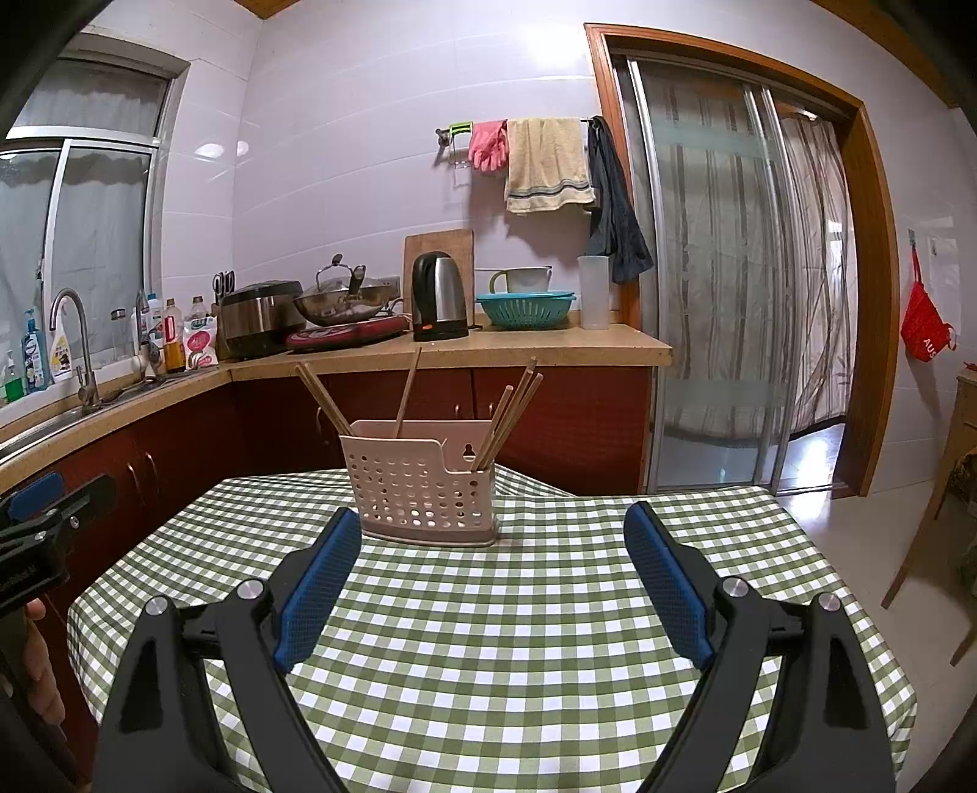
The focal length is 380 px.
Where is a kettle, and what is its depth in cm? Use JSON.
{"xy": [438, 296], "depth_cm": 90.2}
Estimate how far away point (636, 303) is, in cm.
116.1
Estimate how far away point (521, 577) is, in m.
0.39
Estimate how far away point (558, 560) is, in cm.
40.7
